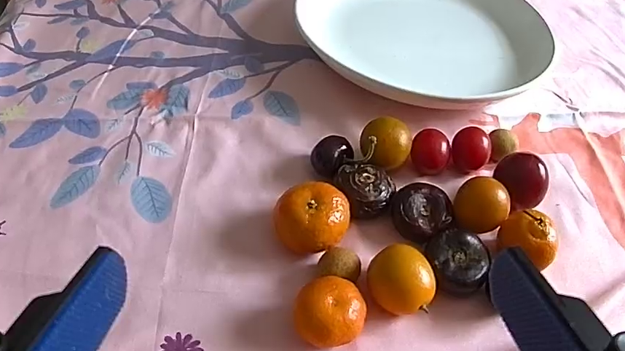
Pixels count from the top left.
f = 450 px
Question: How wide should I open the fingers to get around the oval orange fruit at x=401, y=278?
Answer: 0.036 m

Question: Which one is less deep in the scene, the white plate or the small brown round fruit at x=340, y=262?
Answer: The small brown round fruit

